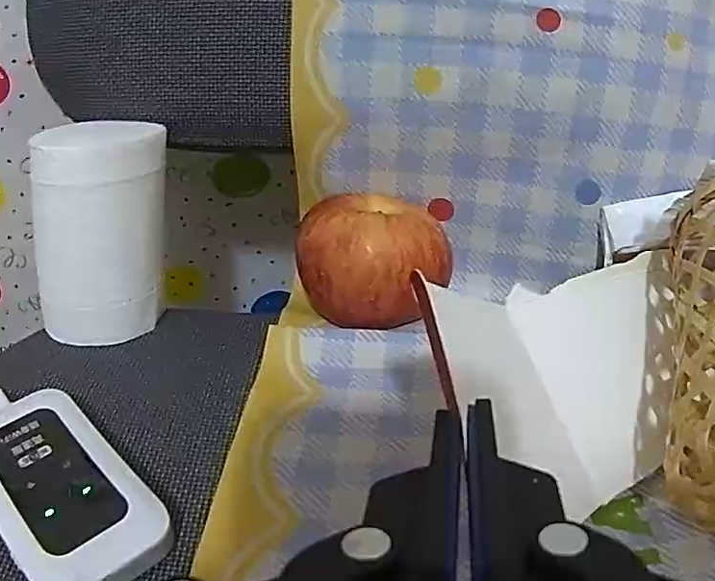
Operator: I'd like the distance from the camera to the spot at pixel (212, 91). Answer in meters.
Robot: 0.300 meters
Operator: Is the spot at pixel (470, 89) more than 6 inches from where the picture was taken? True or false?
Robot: true
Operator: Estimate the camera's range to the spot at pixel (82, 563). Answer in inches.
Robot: 6.6 inches
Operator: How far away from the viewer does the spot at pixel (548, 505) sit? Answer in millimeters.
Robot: 86 millimeters
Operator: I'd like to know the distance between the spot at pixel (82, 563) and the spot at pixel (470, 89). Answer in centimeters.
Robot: 27.4 centimeters
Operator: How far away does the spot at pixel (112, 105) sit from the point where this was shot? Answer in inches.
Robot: 12.0 inches
